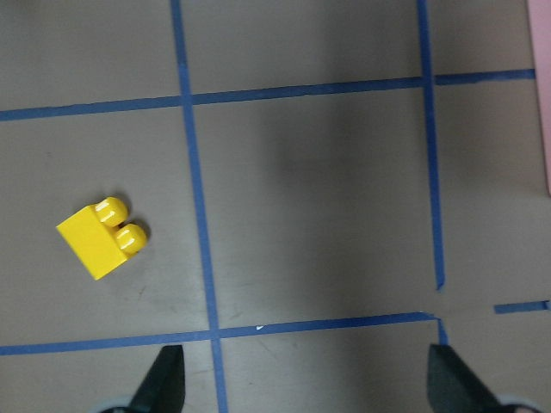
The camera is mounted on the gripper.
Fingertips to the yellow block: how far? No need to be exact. 28 cm
